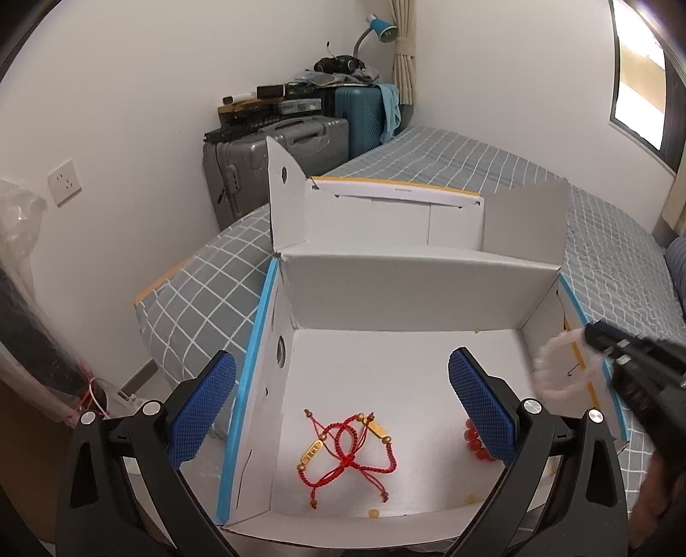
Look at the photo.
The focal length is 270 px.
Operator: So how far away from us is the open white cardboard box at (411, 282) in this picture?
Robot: About 26.5 centimeters
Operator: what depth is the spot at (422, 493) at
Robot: About 18.5 centimeters
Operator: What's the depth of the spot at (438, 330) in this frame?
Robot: About 32.2 centimeters
